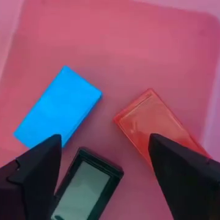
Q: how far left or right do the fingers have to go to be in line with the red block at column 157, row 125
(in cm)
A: Right: 3.6 centimeters.
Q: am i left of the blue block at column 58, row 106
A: No.
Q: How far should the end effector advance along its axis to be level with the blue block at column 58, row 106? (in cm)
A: 3.4 centimeters.
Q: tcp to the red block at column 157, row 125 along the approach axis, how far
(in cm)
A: 2.6 centimeters.
